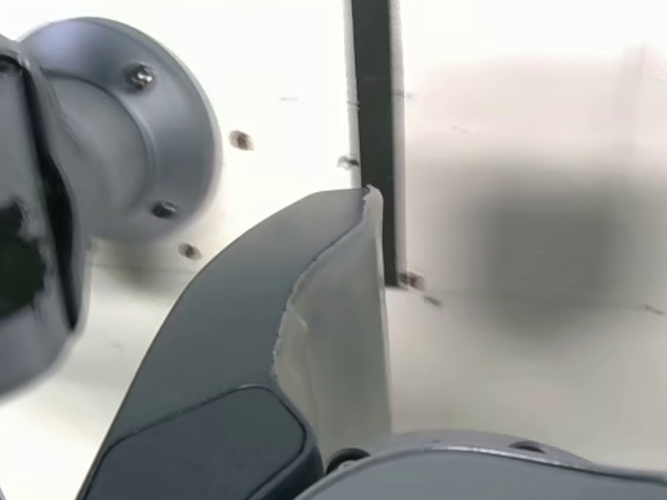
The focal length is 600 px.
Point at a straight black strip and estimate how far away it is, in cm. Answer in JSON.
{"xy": [372, 19], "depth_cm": 23.9}
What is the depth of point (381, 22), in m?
0.239
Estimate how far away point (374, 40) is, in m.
0.243
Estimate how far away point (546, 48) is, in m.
0.233
